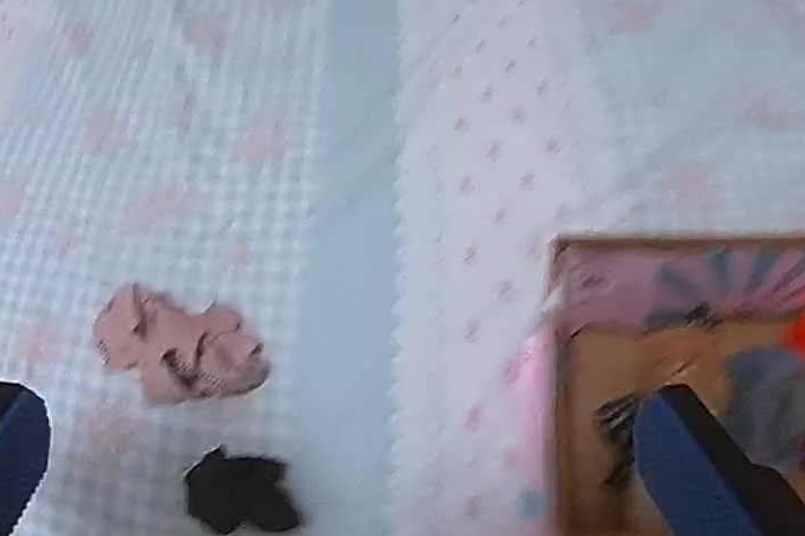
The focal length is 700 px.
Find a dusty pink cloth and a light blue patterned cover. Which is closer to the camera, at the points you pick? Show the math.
Dusty pink cloth: pixel (182, 352), depth ≈ 44.2 cm
Light blue patterned cover: pixel (351, 139), depth ≈ 55.2 cm
Depths: 44.2 < 55.2
Answer: dusty pink cloth
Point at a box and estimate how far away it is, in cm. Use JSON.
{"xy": [621, 297], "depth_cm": 38.5}
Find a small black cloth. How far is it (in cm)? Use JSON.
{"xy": [226, 490], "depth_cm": 38.5}
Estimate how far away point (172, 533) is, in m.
0.38
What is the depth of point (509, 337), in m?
0.43
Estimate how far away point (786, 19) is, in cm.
56.3
